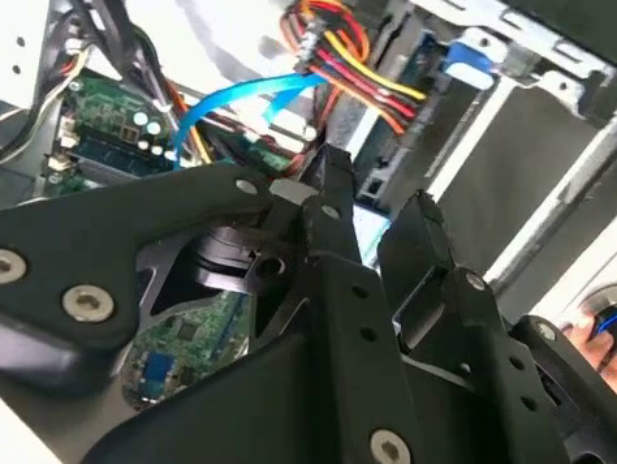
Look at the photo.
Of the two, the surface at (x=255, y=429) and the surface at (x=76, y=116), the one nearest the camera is the surface at (x=255, y=429).
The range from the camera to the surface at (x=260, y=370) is 7.5 cm.
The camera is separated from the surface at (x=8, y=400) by 6.3 cm.
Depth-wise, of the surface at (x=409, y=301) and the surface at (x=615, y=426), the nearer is the surface at (x=615, y=426).
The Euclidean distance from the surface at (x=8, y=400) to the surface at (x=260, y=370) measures 3.1 cm.
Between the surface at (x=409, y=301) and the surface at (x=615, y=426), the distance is 5.0 cm.
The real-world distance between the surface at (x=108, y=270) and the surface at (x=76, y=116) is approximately 30.3 cm.
